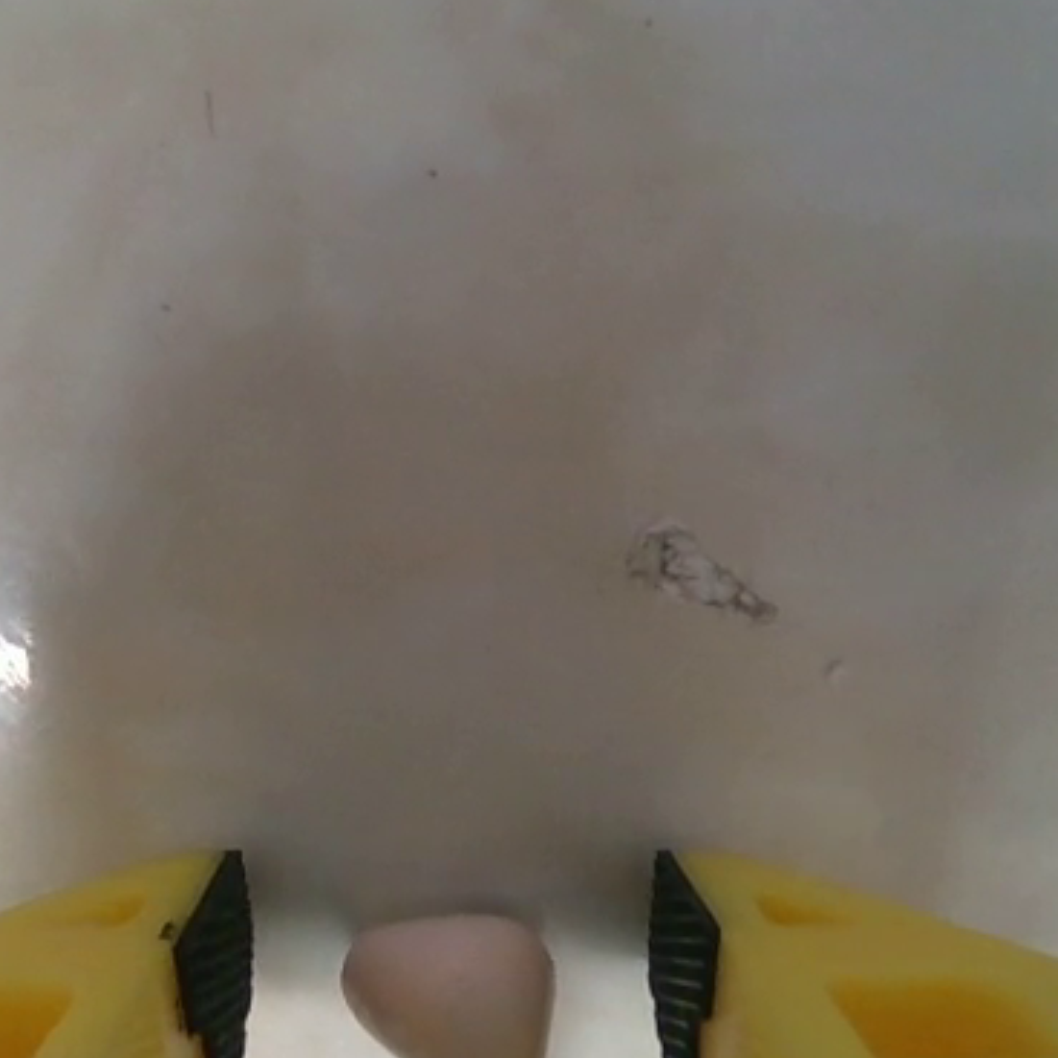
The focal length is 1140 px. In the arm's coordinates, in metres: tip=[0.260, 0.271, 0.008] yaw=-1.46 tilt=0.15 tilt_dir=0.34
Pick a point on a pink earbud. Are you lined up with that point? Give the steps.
Pink earbud: at (448, 1001)
Spot straight below the gripper: (455, 907)
Gap right in the picture ≈ 0.000 m
Gap up in the picture ≈ -0.003 m
Picture right, in the arm's axes = (cos(yaw), sin(yaw)) = (cos(-1.46), sin(-1.46)) = (0.111, -0.994)
Picture up, in the arm's axes = (-sin(yaw), cos(yaw)) = (0.994, 0.111)
Move = gap right × picture right + gap up × picture up = 0.000 × (0.111, -0.994) + (-0.003) × (0.994, 0.111) = (-0.003, 0.000) m
New position = tip + move = (0.260, 0.271) + (-0.003, 0.000) = (0.257, 0.271) m
Distance to move = √((-0.003)² + 0.000²) = 0.003 m
Lined up (within 0.02 m)? 0.003 < 0.02, so yes
